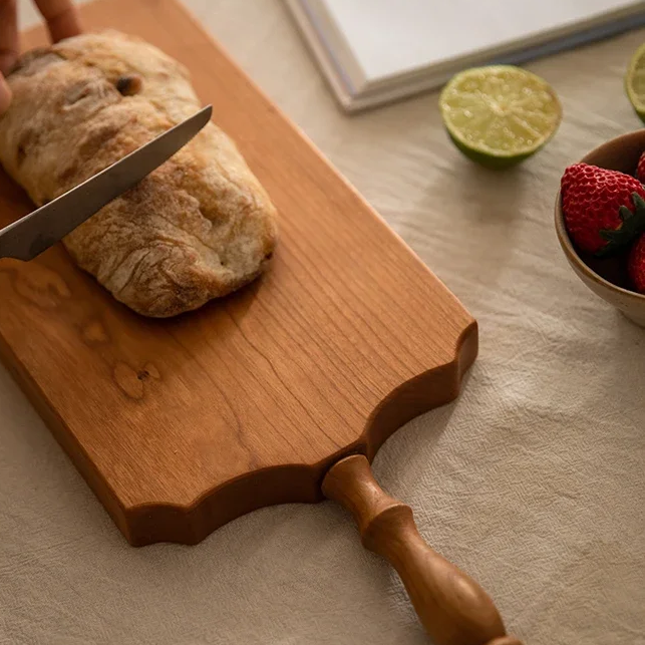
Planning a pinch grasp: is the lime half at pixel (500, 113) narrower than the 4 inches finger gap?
yes
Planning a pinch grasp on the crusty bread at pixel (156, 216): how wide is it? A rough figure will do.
Close to 3 inches.
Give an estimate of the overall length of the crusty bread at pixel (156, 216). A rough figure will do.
5 inches, roughly.
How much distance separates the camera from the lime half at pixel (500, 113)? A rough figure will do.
26 inches, roughly.
